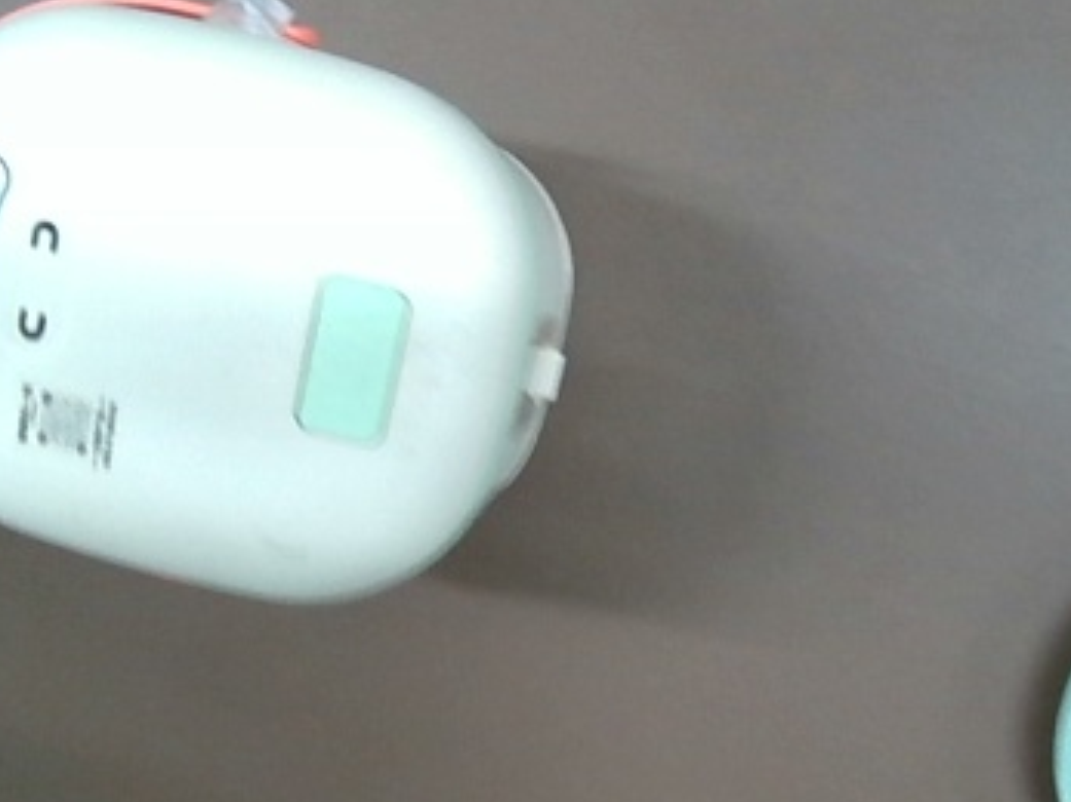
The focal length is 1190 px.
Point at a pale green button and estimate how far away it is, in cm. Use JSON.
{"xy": [356, 337], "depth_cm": 33.2}
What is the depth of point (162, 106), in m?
0.33
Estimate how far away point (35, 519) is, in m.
0.36
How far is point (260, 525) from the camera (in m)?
0.35
